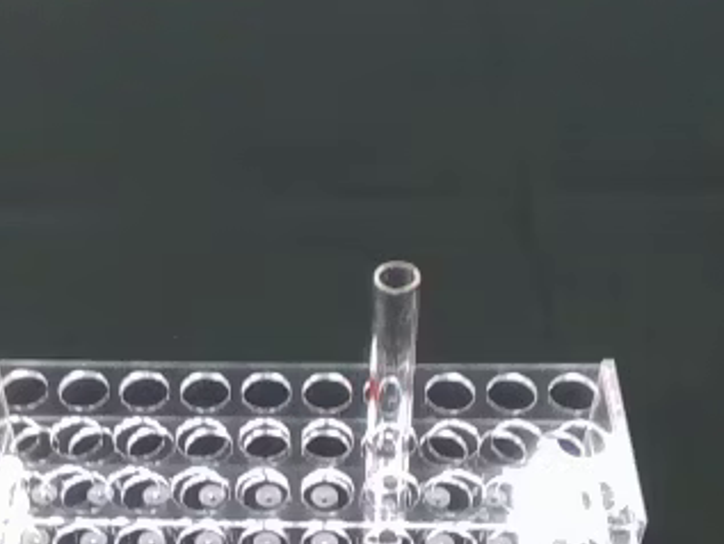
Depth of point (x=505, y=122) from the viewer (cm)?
78.5 centimetres
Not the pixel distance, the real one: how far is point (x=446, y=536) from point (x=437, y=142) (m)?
0.313 metres
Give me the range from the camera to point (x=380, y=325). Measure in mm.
476 millimetres
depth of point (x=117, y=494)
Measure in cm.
51.8 centimetres
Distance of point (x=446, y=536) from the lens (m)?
0.505 metres
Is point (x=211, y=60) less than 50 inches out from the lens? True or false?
true
